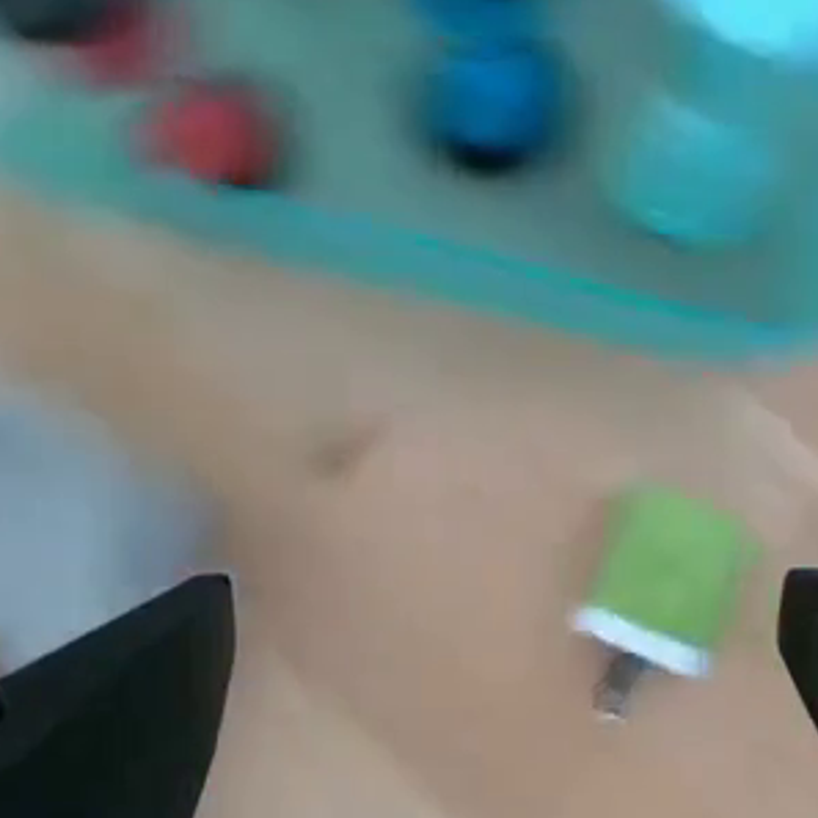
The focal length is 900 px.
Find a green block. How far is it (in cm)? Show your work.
Location: (665, 582)
Edges: (590, 583), (722, 631)
Apparent size = √((722 − 590)² + (631 − 583)²) = 140 px
Real size ≈ 3.3 cm
Distance = focal length × real size ÷ apparent size = 900 × 3.3 ÷ 140 = 21.2 cm
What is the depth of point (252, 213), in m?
0.27
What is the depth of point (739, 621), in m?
0.24
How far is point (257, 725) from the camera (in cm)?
25.2
